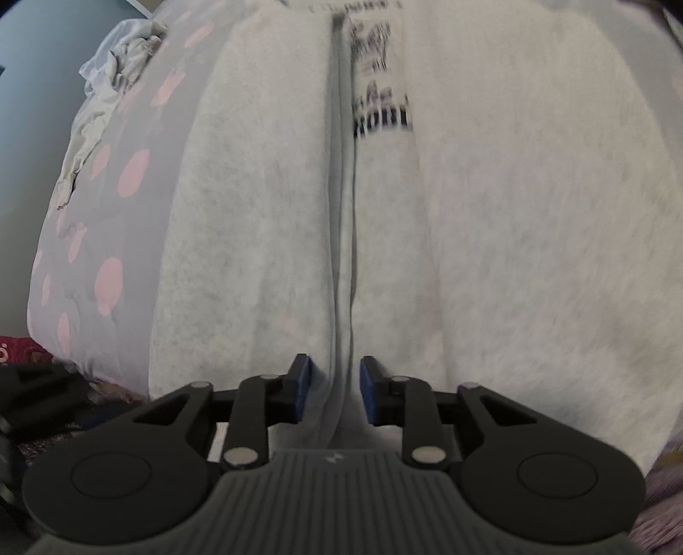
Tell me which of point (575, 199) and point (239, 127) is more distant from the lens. point (239, 127)
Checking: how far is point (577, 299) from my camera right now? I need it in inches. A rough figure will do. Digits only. 5
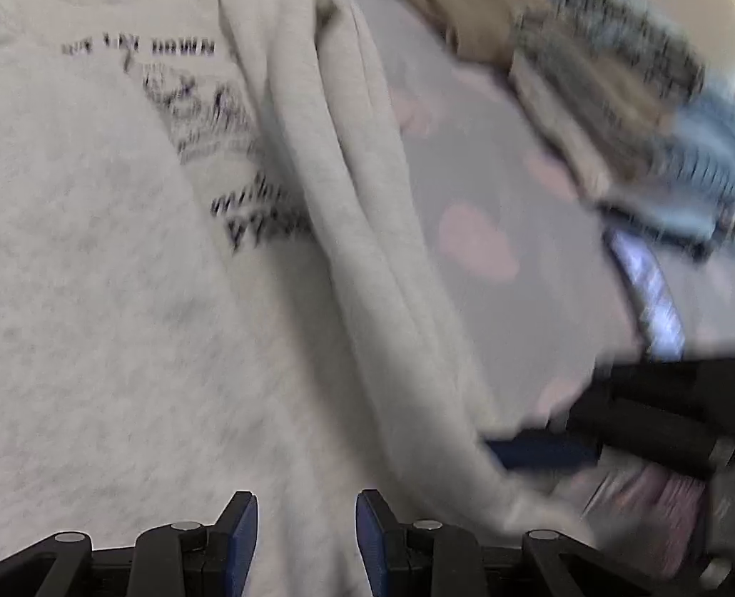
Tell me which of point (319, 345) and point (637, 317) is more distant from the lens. point (637, 317)
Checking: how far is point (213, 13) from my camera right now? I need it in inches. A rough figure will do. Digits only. 16
